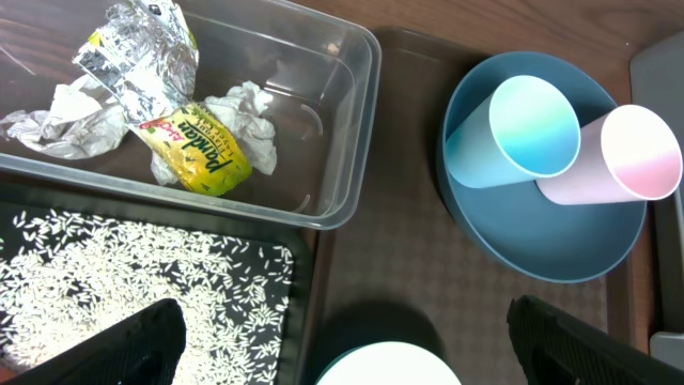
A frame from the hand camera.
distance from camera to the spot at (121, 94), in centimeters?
21.9 centimetres
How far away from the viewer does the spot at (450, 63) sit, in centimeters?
34.4 centimetres
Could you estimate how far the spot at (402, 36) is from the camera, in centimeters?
32.7 centimetres
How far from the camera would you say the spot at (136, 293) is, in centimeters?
24.1 centimetres
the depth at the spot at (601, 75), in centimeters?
39.6 centimetres
